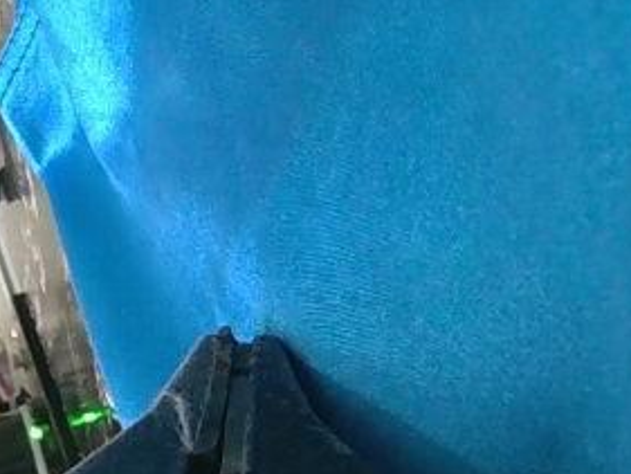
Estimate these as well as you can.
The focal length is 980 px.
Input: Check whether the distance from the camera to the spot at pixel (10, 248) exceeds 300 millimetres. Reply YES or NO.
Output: YES.
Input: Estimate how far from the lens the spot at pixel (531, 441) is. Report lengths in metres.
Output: About 0.089 metres.
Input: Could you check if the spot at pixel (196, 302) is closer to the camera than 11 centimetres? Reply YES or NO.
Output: NO.
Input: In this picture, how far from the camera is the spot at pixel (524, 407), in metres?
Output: About 0.088 metres.
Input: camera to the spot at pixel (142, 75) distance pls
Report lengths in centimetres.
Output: About 17.1 centimetres.
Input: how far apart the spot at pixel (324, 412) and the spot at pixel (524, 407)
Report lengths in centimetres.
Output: About 4.7 centimetres.
